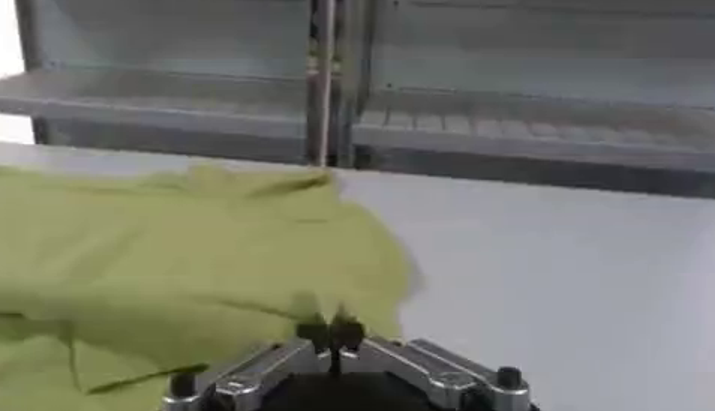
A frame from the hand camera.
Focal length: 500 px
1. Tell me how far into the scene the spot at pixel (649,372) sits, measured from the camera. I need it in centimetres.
28.5
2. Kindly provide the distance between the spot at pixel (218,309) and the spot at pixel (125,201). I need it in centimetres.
19.5
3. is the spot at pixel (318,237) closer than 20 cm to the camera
No
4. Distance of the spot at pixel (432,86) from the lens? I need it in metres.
1.310
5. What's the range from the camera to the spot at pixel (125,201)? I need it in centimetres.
43.3
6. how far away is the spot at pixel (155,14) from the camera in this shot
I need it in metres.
1.298
